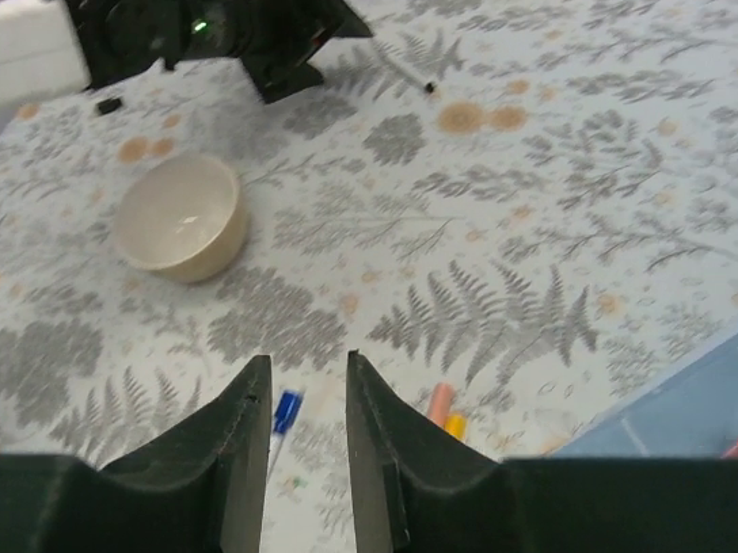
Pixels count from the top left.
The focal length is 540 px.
Q1. How far forward along the tool axis does the blue pen cap sit relative to the gripper's fingertips (millimetres)?
A1. 115 millimeters

Q2. The blue pen cap — left of the gripper or not? Write 1 for yes and 0 for no.
A2. 1

